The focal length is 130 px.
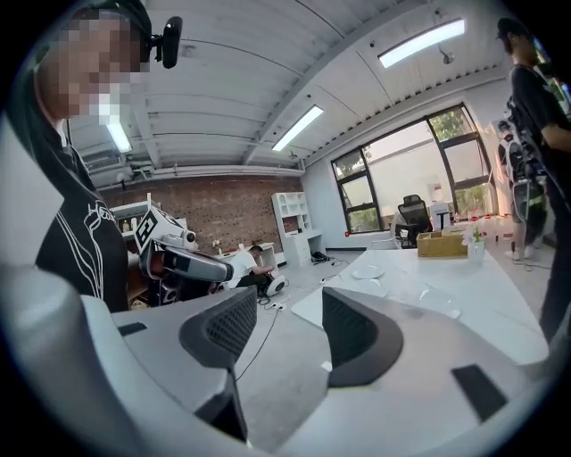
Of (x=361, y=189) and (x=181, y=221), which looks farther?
(x=361, y=189)

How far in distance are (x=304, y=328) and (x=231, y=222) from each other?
263.3 centimetres

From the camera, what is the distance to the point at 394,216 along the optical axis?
1.707m

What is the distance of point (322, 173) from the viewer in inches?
150.15

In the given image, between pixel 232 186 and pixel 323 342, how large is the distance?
11.200 feet

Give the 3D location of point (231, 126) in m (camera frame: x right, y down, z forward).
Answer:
(-1.008, -1.719, 1.969)

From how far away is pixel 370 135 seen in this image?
246.7cm

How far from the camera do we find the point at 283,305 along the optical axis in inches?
67.35

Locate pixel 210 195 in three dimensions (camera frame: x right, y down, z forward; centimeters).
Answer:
(-181.4, -64.5, 282.6)

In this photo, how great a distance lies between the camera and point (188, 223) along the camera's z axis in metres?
2.494

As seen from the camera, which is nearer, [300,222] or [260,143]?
[260,143]

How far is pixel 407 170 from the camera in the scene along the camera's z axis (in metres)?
2.266

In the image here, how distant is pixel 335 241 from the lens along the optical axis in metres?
3.775

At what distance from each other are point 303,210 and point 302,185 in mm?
945

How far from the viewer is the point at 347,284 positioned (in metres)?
0.517

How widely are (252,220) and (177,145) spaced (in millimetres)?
2318

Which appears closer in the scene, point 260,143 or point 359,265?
point 359,265

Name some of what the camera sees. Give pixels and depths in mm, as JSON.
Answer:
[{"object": "plates", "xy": [367, 271], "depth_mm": 569}]
